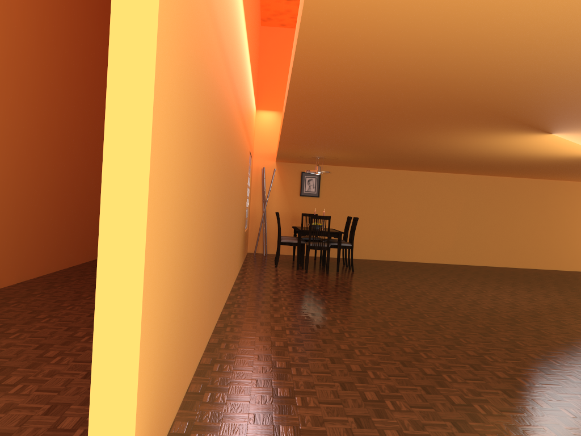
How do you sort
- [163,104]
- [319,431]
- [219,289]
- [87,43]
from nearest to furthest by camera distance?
[163,104], [319,431], [219,289], [87,43]

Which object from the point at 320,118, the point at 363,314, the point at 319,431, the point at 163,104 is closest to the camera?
the point at 163,104

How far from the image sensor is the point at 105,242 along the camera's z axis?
1357 mm

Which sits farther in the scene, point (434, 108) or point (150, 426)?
point (434, 108)

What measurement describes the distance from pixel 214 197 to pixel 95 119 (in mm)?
4326

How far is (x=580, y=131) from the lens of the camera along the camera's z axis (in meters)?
4.48

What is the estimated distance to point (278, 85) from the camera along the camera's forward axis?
30.6 ft

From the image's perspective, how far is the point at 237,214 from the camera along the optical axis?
17.9ft

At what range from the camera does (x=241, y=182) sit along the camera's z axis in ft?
19.6

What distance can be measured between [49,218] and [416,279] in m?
4.67

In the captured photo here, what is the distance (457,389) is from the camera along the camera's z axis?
2.58 meters

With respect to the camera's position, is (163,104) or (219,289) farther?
(219,289)

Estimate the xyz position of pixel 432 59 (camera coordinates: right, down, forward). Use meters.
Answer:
(0.76, -0.85, 2.69)

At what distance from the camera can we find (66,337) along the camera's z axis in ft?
10.1

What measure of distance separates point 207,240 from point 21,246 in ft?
9.70

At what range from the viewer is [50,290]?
455cm

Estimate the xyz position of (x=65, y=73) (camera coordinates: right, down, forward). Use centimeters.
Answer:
(-251, -161, 562)

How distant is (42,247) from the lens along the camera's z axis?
531cm

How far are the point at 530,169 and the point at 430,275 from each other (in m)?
2.39

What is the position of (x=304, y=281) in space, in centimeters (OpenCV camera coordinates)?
(17, 77, 606)

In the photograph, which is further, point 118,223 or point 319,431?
point 319,431

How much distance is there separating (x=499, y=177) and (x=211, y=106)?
8.19 meters

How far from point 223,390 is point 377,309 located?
248 cm
